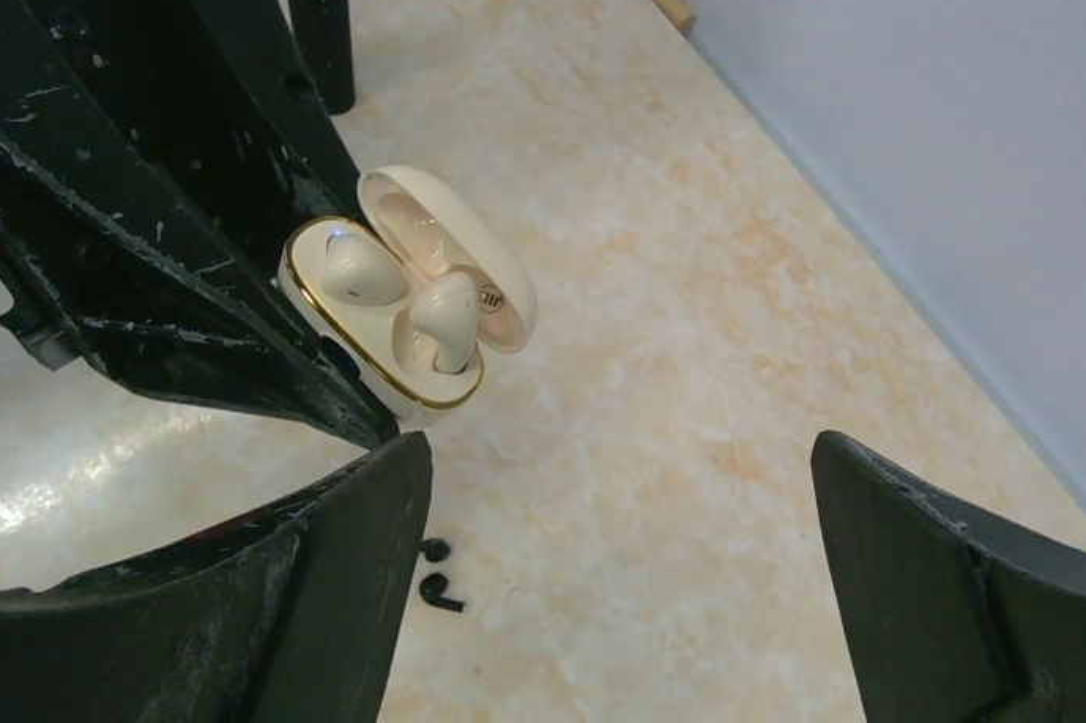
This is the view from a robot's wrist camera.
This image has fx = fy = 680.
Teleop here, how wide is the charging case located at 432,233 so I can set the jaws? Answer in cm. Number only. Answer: 4.1
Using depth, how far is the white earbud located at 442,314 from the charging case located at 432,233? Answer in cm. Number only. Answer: 2.4
